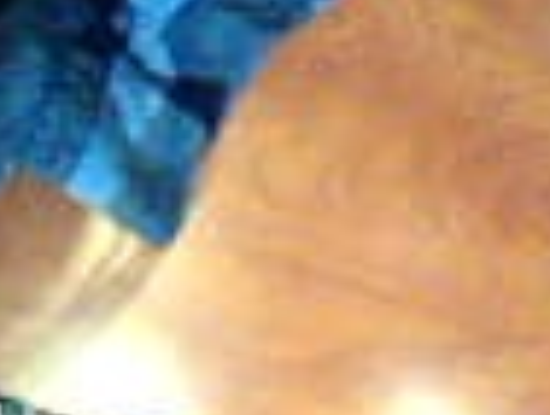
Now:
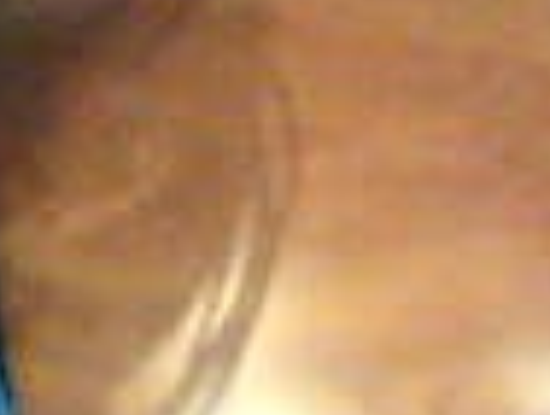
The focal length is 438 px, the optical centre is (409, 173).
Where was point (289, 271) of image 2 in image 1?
out of view
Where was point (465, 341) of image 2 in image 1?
[492, 9]
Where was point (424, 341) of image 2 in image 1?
out of view
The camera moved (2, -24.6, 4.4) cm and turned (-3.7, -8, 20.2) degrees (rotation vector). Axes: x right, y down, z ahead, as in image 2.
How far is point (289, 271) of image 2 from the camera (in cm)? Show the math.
In image 1: out of view, so can't triangulate
Depth ≈ 19.3 cm
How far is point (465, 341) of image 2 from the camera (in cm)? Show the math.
In image 1: (492, 9)
Lens distortion: too large to triangulate
Depth ≈ 23.2 cm
